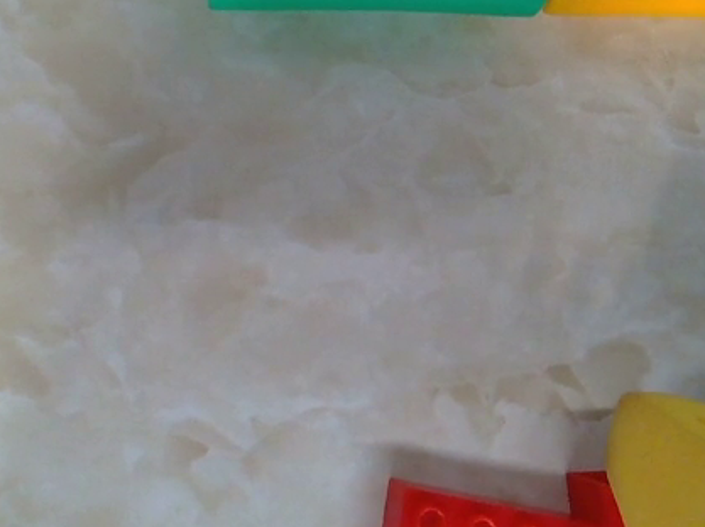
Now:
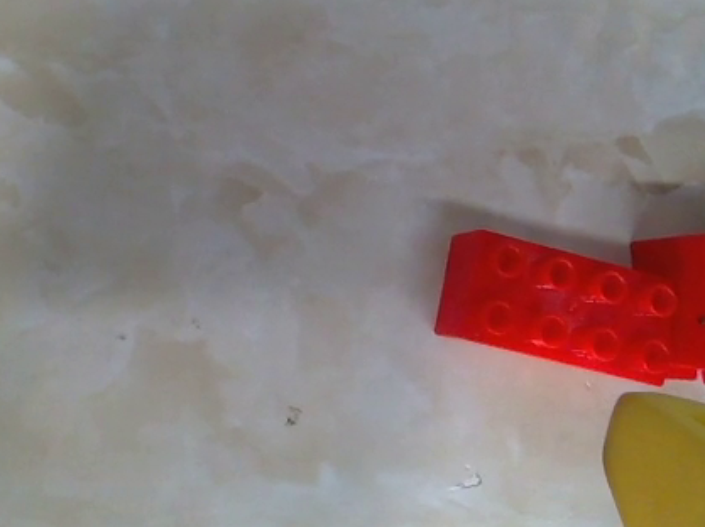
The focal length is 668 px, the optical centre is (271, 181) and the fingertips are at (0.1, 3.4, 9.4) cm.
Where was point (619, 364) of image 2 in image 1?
out of view
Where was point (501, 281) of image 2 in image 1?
out of view
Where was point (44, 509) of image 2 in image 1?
out of view
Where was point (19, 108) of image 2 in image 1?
out of view
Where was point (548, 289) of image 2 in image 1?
out of view
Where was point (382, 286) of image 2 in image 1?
out of view
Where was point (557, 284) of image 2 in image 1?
out of view
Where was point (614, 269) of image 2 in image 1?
[537, 522]
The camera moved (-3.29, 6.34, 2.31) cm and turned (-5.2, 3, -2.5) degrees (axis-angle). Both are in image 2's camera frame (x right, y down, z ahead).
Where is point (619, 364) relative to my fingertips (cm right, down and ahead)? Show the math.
Match in image 1: out of view, so can't triangulate
Estimated depth ≈ 18.6 cm
Right of the camera ≈ 9.8 cm
Down from the camera ≈ 5.2 cm
From the fingertips = (right, down, depth) − fingertips = (9.8, 5.2, 18.6) − (0.1, 3.4, 9.4) = (9.7, 1.8, 9.2) cm
Would the fingertips close on that exact spot? no
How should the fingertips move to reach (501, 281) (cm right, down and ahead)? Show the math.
Match in image 1: out of view, so can't triangulate
Estimated depth ≈ 18.6 cm
Right of the camera = (x − centre x) × depth ÷ focal length = (501 − 271) × 18.6 ÷ 668 = 6.4 cm
Down from the camera = (y − centre y) × depth ÷ focal length = (281 − 181) × 18.6 ÷ 668 = 2.8 cm
From the fingertips = (right, down, depth) − fingertips = (6.4, 2.8, 18.6) − (0.1, 3.4, 9.4) = (6.3, -0.6, 9.2) cm
Would the fingertips close on that exact spot? no
